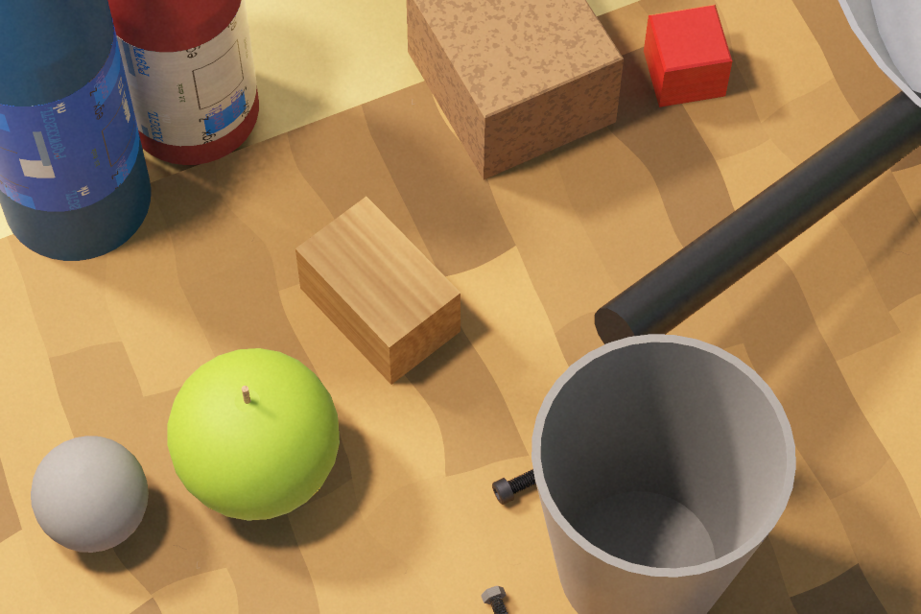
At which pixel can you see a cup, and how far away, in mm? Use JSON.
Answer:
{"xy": [659, 474], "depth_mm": 840}

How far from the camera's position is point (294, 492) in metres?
0.817

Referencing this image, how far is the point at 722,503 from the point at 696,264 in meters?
0.088

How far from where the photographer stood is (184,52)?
849mm

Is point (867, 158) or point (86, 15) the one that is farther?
point (867, 158)

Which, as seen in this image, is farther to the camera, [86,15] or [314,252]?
[314,252]

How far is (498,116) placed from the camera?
34.62 inches

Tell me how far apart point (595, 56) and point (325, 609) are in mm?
241

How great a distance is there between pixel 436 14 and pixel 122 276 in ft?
0.534

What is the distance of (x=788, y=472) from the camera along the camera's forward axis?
747 mm

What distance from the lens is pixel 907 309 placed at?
89.2 centimetres

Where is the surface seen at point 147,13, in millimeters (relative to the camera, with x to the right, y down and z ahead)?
(-116, -108, 832)

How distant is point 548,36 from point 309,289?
13.7cm

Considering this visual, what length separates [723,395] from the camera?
0.781 m

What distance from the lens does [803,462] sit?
2.827 feet

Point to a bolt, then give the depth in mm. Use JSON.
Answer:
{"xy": [512, 486], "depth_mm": 849}

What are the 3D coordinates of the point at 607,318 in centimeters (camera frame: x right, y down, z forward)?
(5.3, 0.4, 81.2)

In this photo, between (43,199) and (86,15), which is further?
(43,199)

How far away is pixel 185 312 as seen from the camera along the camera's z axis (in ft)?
2.921
